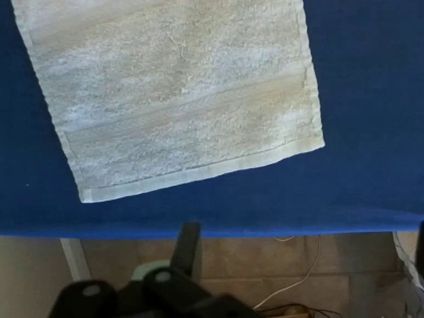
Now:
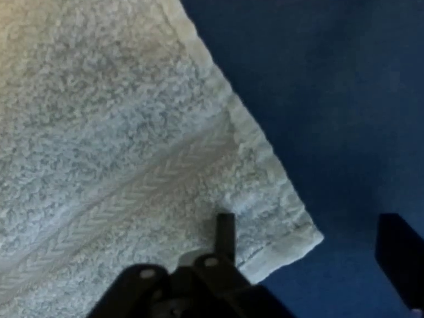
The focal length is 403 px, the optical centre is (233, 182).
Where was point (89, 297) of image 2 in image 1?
[204, 135]
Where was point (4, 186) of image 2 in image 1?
[195, 65]
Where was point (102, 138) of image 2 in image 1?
[248, 60]
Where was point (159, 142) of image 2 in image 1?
[270, 72]
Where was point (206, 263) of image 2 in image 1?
on the gripper
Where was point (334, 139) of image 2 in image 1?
[345, 98]
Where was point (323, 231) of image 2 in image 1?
[325, 142]
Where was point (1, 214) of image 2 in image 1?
[188, 78]
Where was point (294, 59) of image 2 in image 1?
[342, 56]
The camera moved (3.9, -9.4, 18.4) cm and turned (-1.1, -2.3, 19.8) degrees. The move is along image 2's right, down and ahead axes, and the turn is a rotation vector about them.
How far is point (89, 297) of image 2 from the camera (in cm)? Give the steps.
Same point in image 1: (204, 135)
Lens distortion: small
With the camera's turn undone = (204, 135) rotated by (1.1, 2.3, -19.8) degrees = (204, 137)
Shift in y = 137 − 297 = -160 px
Pixels from centre = 137 − 182 = -45 px
Depth = (focal length × move down − pixels from centre × move ahead) ÷ shift = (403 × (-9.4) − (-45) × 18.4) ÷ (-160) = (-3788.2 − (-828)) ÷ (-160) = -2960.2 ÷ (-160) = 18.5 cm
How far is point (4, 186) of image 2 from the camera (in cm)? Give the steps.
Same point in image 1: (195, 65)
Lens distortion: small
With the camera's turn undone = (195, 65) rotated by (1.1, 2.3, -19.8) degrees = (172, 74)
Shift in x = 172 − 4 = 168 px
Pixels from centre = 172 − 233 = -61 px
Depth = (focal length × move right − pixels from centre × move ahead) ÷ shift = (403 × 3.9 − (-61) × 18.4) ÷ 168 = (1571.7 − (-1122.4)) ÷ 168 = 2694.1 ÷ 168 = 16.0 cm
